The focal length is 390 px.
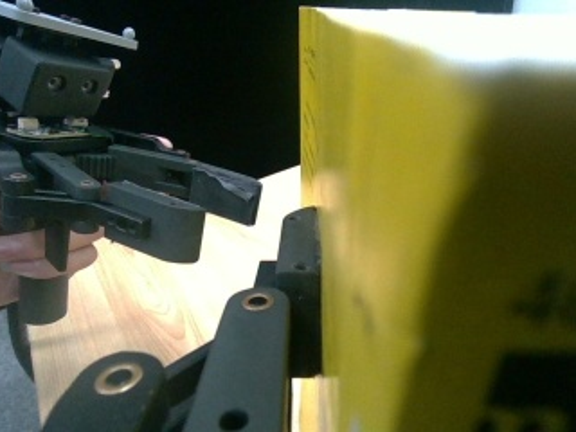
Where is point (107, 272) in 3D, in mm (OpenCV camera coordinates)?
(-186, 58, 415)

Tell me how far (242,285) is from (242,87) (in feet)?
3.10

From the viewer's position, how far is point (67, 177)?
0.16 m

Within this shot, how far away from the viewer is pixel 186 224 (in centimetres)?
15.3

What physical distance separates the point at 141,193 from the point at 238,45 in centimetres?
110.1

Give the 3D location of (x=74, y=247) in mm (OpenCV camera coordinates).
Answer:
(-120, 18, 229)

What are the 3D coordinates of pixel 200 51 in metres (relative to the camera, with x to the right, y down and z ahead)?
(-0.237, -0.451, 1.086)

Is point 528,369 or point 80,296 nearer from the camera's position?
point 528,369

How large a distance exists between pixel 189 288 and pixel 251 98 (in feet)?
3.12

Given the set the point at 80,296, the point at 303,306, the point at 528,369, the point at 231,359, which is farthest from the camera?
the point at 80,296

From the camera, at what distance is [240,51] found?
114.9cm

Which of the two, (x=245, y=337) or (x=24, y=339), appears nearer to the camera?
(x=245, y=337)

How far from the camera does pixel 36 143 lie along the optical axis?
0.621ft

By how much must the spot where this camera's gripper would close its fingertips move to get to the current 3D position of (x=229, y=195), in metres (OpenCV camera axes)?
(-0.046, -0.017, 0.093)

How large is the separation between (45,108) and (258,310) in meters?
0.19

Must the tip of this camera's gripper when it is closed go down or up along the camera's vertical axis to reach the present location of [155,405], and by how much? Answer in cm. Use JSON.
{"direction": "down", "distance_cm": 2.1}

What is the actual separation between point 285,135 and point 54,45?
1151 millimetres

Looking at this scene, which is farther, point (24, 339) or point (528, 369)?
point (24, 339)

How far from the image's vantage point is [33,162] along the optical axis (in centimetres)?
18.0

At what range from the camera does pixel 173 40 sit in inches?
40.72

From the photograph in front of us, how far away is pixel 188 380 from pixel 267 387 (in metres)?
0.02

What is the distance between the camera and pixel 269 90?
1.25 m

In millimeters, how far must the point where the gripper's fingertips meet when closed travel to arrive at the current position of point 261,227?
353

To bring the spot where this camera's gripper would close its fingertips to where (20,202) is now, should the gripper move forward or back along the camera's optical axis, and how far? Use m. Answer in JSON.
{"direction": "forward", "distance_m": 0.042}

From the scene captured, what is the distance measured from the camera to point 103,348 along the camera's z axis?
32.0cm

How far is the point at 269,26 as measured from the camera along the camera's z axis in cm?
117.4

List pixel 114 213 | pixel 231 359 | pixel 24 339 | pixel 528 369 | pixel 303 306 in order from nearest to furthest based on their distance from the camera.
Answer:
pixel 528 369 → pixel 231 359 → pixel 303 306 → pixel 114 213 → pixel 24 339
